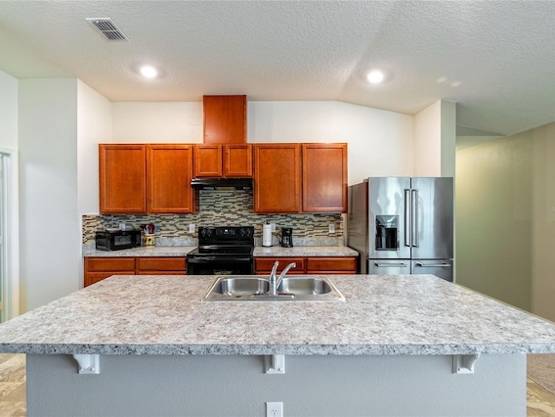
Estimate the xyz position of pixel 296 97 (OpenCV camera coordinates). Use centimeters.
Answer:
(23, -137, 380)

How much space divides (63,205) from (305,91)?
9.73 ft

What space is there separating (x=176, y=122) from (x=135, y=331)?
327 cm

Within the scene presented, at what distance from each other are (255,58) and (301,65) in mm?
449

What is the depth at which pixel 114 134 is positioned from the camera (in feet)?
12.8

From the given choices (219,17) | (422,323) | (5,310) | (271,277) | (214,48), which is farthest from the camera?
(5,310)

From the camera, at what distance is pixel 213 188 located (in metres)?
3.75

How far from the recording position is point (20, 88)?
128 inches

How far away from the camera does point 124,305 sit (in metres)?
1.46

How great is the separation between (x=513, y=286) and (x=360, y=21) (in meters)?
4.40

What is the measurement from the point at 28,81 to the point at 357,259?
13.2 ft

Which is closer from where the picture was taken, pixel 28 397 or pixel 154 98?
pixel 28 397

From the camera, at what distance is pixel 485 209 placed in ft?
16.7

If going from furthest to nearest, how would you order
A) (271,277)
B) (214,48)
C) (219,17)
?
(214,48) → (219,17) → (271,277)

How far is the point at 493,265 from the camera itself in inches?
194

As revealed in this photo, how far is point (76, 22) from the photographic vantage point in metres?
2.22

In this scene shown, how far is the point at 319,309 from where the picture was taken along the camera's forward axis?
142 centimetres

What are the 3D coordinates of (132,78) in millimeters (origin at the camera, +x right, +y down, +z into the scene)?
(-1520, -1355, 3178)

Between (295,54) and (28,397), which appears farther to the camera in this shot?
(295,54)

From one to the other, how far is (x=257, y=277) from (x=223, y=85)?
232cm

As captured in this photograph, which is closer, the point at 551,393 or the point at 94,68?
the point at 551,393

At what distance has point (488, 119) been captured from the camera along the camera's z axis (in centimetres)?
398

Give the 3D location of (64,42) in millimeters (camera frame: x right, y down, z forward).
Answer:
(-1761, -1371, 2500)
